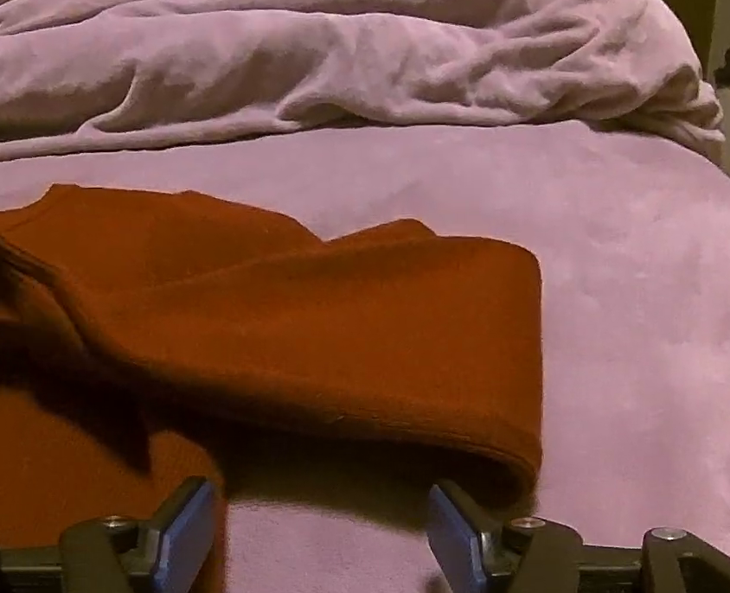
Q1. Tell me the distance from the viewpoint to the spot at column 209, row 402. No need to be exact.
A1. 18cm.

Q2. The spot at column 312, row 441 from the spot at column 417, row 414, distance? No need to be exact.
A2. 5cm or so.

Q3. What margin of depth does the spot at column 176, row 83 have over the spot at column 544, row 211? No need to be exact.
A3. Roughly 14cm.

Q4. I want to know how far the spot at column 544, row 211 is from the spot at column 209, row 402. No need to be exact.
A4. I'd say 29cm.

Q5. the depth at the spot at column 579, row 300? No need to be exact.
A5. Depth: 31cm.

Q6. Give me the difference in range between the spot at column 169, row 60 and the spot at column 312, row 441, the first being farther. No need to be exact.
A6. My estimate is 34cm.

